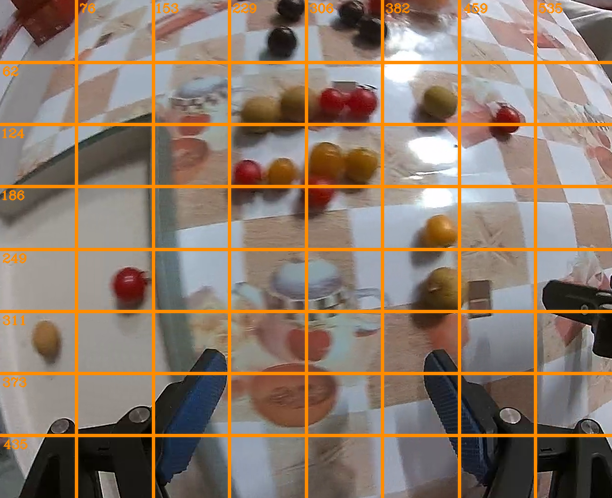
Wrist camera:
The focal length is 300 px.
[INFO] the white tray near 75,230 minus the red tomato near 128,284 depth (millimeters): 31
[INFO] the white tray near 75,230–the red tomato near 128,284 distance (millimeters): 90
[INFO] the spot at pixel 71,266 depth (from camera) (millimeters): 182
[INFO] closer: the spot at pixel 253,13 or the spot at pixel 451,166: spot at pixel 451,166
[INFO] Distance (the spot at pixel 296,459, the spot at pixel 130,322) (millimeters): 140
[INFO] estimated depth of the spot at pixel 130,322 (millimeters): 172
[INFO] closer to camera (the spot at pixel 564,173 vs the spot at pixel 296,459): spot at pixel 296,459
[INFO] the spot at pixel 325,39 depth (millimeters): 226
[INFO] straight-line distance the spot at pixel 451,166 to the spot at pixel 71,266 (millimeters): 294
